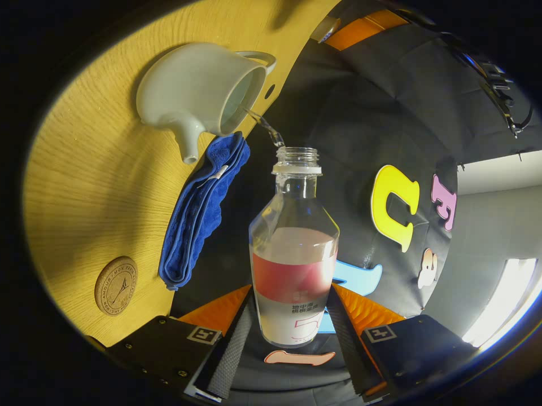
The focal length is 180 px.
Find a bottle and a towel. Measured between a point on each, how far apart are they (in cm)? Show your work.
Bottle: pixel (293, 229), depth ≈ 10.0 cm
Towel: pixel (195, 220), depth ≈ 26.7 cm
Offset across the image ≈ 15.7 cm
Depth offset = 26.7 − 10.0 = 16.7 cm
Total distance = √(offset across the image² + depth offset²) = √(15.7² + 16.7²) = 22.9 cm
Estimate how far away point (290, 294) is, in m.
0.10
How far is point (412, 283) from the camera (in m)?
0.71
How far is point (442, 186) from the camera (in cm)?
82.3
